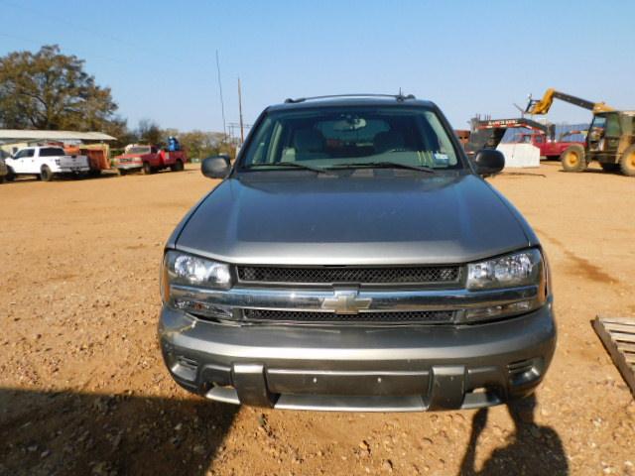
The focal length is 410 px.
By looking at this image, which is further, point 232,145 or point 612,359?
point 232,145

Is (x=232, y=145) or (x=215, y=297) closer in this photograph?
(x=215, y=297)

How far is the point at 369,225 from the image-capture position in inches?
69.4

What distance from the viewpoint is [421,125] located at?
2.99 meters

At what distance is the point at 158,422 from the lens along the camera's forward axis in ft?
7.30

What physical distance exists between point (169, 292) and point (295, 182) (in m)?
0.94

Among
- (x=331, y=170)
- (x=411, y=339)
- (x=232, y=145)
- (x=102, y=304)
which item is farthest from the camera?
(x=232, y=145)

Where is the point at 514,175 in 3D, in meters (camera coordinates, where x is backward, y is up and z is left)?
(-17.53, 2.67, -8.34)

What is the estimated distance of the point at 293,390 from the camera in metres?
1.66

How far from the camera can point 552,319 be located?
5.64 ft

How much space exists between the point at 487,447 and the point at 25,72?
53530mm

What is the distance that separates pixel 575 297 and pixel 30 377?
14.3 feet

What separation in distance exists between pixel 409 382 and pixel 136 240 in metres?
5.85

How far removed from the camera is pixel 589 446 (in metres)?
1.99

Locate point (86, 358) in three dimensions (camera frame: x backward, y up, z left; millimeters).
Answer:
(-2883, -839, 1606)

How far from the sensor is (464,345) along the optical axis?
5.17ft

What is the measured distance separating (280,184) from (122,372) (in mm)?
1613

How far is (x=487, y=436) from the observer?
206cm

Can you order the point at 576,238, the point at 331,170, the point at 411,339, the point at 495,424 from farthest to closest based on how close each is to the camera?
the point at 576,238 → the point at 331,170 → the point at 495,424 → the point at 411,339

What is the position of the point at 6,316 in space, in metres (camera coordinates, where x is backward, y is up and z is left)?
(-3.60, -0.69, 2.70)

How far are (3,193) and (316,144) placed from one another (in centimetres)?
1718

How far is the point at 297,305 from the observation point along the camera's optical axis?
64.9 inches
